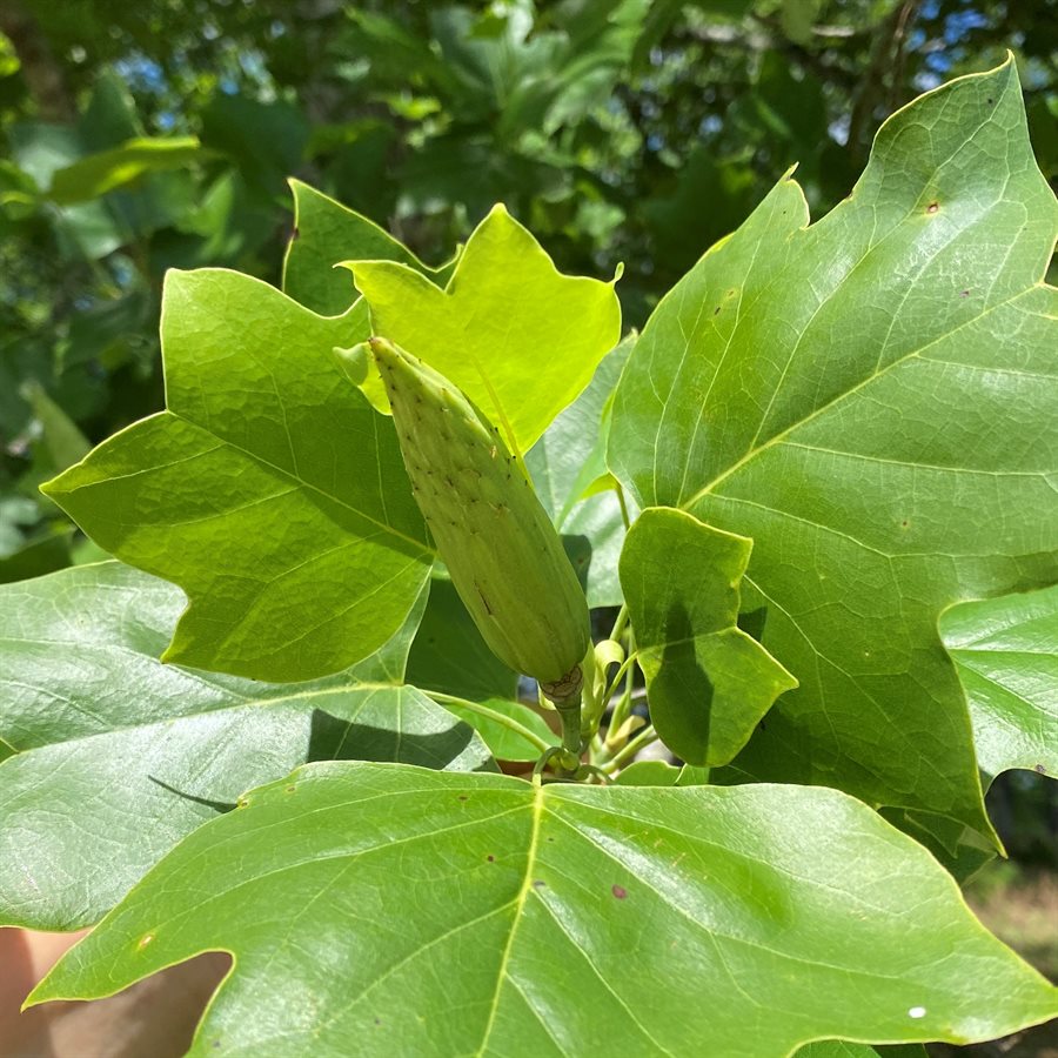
Q1. I'm wondering whether the cone-shaped seed pod at pixel (x=488, y=526) is less wide than 2.9 centimetres. Return a boolean.
A1. True

Q2. What would you say the width of the green leaf at pixel (x=259, y=488) is (centimeters)?
A2. 6.8

Q3. Let me know the length of the leaf midrib at pixel (x=302, y=483). Give it in centimeters.
A3. 5.0

Q4. What width must the gripper clear to close on the stem at pixel (x=493, y=717) (centimeters)?
A4. 0.2

Q5. Please identify which of the stem at pixel (x=493, y=717) and the cone-shaped seed pod at pixel (x=488, y=526) is nearest the camera.
A5. cone-shaped seed pod

Q6. depth from camera for the leaf midrib at pixel (x=302, y=483)
Give it in centimeters.
A6. 24.4

Q7. Work out how long the cone-shaped seed pod at pixel (x=488, y=526) is. Give it in centimeters.
A7. 6.1

